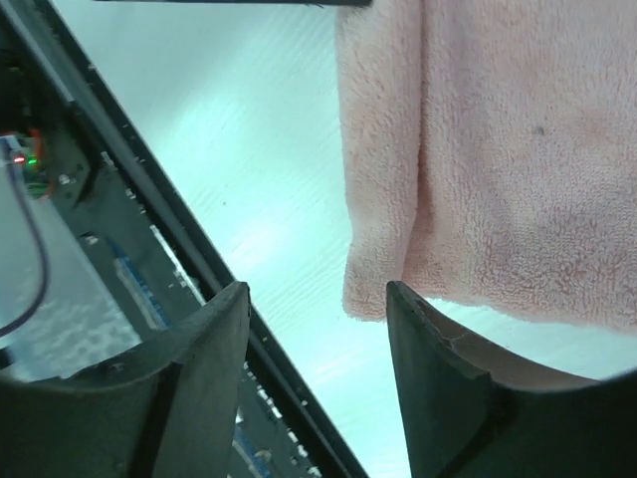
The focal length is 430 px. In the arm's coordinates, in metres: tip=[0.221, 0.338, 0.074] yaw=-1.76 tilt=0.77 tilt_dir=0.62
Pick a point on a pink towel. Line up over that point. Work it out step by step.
Pink towel: pixel (544, 114)
Spot straight below the gripper: (370, 252)
Error right in the image ~ 0.053 m
Error up in the image ~ 0.057 m
Image right, in the arm's axes = (cos(yaw), sin(yaw)) = (cos(-1.76), sin(-1.76)) = (-0.188, -0.982)
Image up, in the arm's axes = (-sin(yaw), cos(yaw)) = (0.982, -0.188)
Move = error right * image right + error up * image up = 0.053 * (-0.188, -0.982) + 0.057 * (0.982, -0.188) = (0.046, -0.063) m
Target = tip + move = (0.221, 0.338) + (0.046, -0.063) = (0.267, 0.275) m
Distance to move = sqrt(0.046**2 + (-0.063)**2) = 0.078 m
Lined up to begin with (within 0.02 m)? 0.078 >= 0.02, so no
